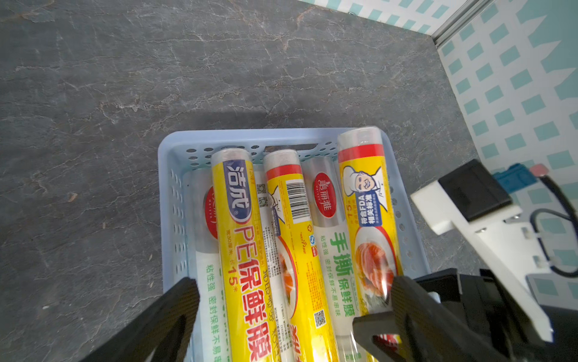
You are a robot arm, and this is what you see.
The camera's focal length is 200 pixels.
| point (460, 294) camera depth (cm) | 14.5 |
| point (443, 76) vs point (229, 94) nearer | point (229, 94) |
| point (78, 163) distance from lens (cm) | 21.0 |
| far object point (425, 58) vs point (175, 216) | point (425, 58) |
